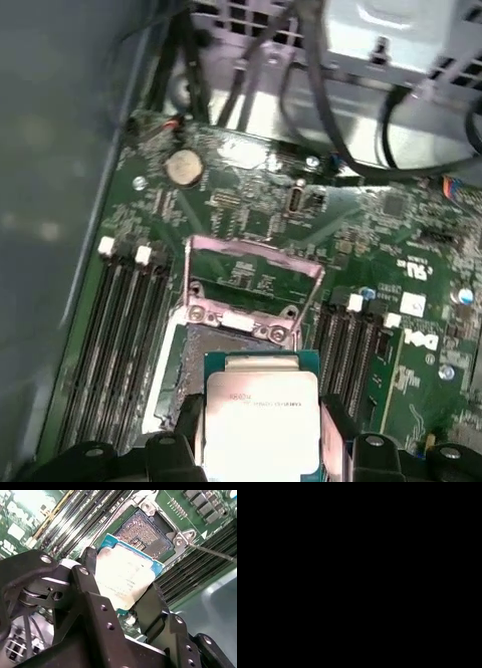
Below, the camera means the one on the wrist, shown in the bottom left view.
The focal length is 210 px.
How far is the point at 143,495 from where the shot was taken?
18.8cm

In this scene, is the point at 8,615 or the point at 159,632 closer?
the point at 8,615

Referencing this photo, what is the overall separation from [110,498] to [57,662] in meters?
0.158

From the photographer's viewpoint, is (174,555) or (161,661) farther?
(174,555)

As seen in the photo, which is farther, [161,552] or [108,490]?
[161,552]

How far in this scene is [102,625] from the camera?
3.06 inches

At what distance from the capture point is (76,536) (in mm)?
205

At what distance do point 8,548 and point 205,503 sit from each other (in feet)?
0.631

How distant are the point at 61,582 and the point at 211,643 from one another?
8.9cm

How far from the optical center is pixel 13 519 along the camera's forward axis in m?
0.197

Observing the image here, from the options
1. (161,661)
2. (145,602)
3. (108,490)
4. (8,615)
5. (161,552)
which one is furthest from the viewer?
(161,552)

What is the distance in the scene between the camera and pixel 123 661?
0.068 meters

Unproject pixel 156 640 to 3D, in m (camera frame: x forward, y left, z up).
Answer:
(0.119, -0.021, -0.035)

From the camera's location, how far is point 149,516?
197 mm

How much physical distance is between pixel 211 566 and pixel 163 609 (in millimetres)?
118

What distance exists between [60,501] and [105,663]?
0.164 metres

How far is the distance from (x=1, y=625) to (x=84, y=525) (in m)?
0.152

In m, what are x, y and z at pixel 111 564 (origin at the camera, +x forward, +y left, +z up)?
(0.146, 0.005, 0.009)

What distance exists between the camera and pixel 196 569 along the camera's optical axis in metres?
0.227

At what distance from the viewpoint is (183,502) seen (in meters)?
0.194

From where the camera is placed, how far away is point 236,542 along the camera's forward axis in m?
0.212

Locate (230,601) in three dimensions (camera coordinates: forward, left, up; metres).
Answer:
(0.212, -0.109, -0.022)

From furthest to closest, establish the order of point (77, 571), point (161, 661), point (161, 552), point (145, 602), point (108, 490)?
point (161, 552) → point (108, 490) → point (145, 602) → point (77, 571) → point (161, 661)
